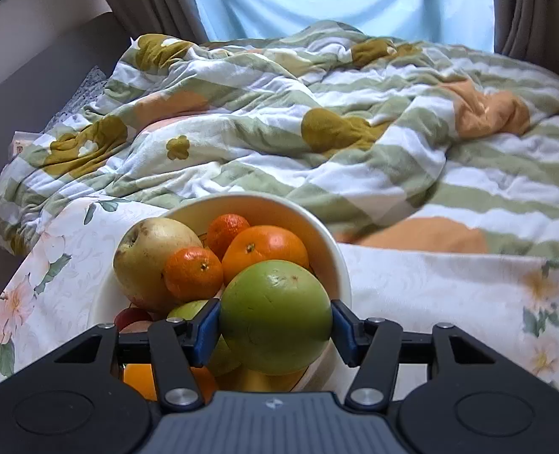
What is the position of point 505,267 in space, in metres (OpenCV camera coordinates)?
(0.173, 0.030, 0.195)

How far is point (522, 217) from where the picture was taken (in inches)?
14.39

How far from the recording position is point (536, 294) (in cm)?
17.1

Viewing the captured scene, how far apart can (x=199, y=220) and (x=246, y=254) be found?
0.085 metres

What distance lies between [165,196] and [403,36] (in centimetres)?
111.1

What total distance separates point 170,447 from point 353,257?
222mm

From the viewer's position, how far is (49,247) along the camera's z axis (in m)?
0.342

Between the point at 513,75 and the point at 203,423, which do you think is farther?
the point at 513,75

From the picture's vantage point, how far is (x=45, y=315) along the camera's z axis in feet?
0.874

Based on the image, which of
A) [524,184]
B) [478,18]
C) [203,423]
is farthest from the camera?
[478,18]

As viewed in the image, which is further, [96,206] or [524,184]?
[524,184]

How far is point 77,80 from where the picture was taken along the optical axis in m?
1.111

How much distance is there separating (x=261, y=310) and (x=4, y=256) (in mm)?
1305

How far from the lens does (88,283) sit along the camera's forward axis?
0.922 ft

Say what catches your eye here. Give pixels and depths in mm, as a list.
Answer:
- large round green fruit [275,315]: 113 mm
- cream ceramic bowl [334,247]: 198 mm

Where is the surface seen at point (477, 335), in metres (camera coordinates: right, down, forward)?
(0.130, 0.070, 0.168)

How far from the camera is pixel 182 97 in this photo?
789 millimetres

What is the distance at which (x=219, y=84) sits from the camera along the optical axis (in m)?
0.778
